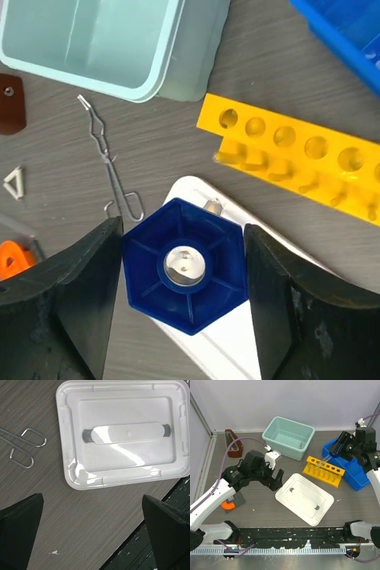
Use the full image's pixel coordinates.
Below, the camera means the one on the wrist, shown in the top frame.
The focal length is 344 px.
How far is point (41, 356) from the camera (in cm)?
6.8
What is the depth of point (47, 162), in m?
0.646
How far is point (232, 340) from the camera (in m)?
0.460
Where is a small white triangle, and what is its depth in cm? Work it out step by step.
Location: (14, 182)
Endpoints: (13, 169), (13, 198)
Span in pixels = 198 - 169 = 29 px
Real span: about 5.8 cm
Distance = focal length * real span / span in pixels = 344 * 5.8 / 29 = 68.8 cm
